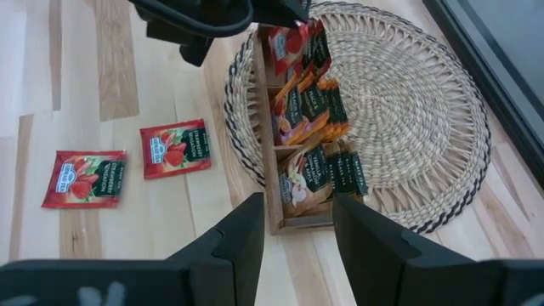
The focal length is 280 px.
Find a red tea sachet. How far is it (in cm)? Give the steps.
Position in the image: (86, 181)
Endpoints: (51, 179), (121, 179)
Apparent size = 121 - 51 = 70 px
Real size ≈ 7.4 cm
Distance = focal length · real size / apparent size = 280 · 7.4 / 70 = 29.6 cm
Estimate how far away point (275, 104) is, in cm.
30.7
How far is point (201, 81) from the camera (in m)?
0.370
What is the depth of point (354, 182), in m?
0.255
